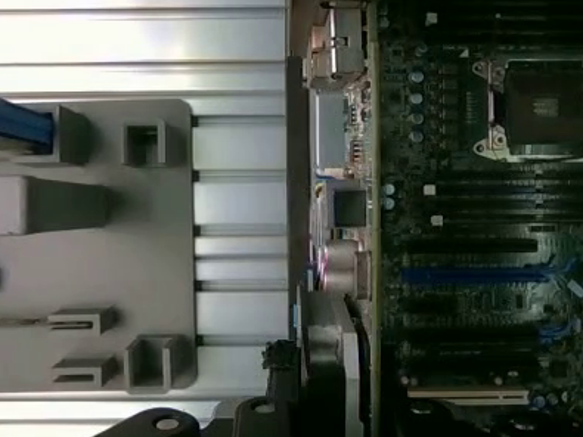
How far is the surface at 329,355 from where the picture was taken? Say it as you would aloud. one hundred twenty-eight millimetres
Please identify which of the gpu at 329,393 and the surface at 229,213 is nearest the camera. the gpu at 329,393
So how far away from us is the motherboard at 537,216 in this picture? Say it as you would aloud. four hundred millimetres
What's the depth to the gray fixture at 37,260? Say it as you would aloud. four hundred twenty-two millimetres
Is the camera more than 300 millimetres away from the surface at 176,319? yes
